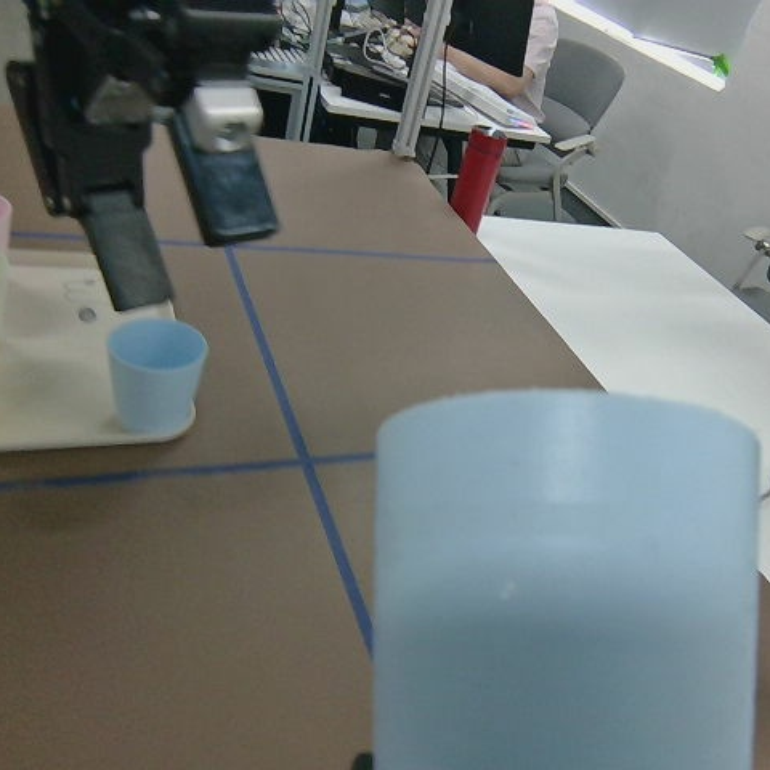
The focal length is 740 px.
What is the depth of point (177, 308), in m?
0.800
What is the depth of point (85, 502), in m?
0.565
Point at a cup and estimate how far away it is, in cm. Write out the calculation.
Pixel: (158, 353)
Opposite edges: (158, 320), (158, 433)
Span in pixels = 433 - 320 = 113 px
Real span ≈ 9.7 cm
Depth = focal length · real span / span in pixels = 740 · 9.7 / 113 = 63.5 cm
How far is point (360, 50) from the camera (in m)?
2.056
